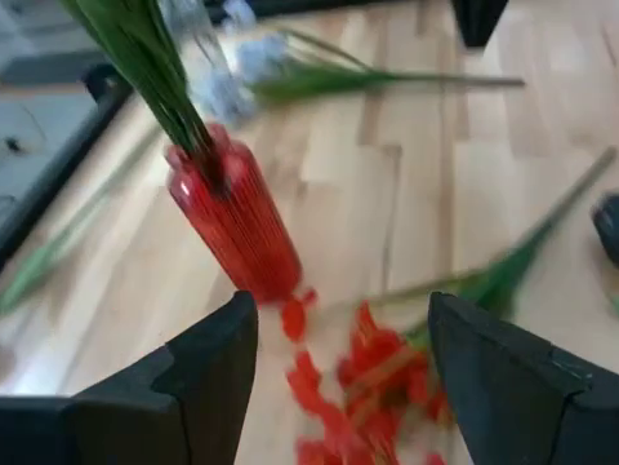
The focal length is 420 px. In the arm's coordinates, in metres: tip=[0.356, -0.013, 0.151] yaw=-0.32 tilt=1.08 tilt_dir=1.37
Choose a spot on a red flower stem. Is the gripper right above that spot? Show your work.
Red flower stem: at (365, 379)
Spot straight below the gripper: (382, 443)
Offset right in the picture ~ -0.005 m
Offset up in the picture ~ 0.030 m
Picture right, in the arm's axes = (cos(yaw), sin(yaw)) = (cos(-0.32), sin(-0.32)) = (0.949, -0.315)
Picture up, in the arm's axes = (-sin(yaw), cos(yaw)) = (0.315, 0.949)
Move = offset right * picture right + offset up * picture up = -0.005 * (0.949, -0.315) + 0.030 * (0.315, 0.949) = (0.005, 0.030) m
Target = tip + move = (0.356, -0.013) + (0.005, 0.030) = (0.361, 0.017) m
Length of the move = sqrt(0.005**2 + 0.030**2) = 0.030 m
Lined up (within 0.02 m)? 0.030 >= 0.02, so no
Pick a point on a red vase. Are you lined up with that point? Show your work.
Red vase: at (234, 221)
Spot straight below the gripper: (382, 443)
Offset right in the picture ~ -0.067 m
Offset up in the picture ~ 0.104 m
Picture right, in the arm's axes = (cos(yaw), sin(yaw)) = (cos(-0.32), sin(-0.32)) = (0.949, -0.315)
Picture up, in the arm's axes = (-sin(yaw), cos(yaw)) = (0.315, 0.949)
Move = offset right * picture right + offset up * picture up = -0.067 * (0.949, -0.315) + 0.104 * (0.315, 0.949) = (-0.031, 0.120) m
Target = tip + move = (0.356, -0.013) + (-0.031, 0.120) = (0.325, 0.107) m
Length of the move = sqrt((-0.031)**2 + 0.120**2) = 0.124 m
Lined up (within 0.02 m)? 0.124 >= 0.02, so no
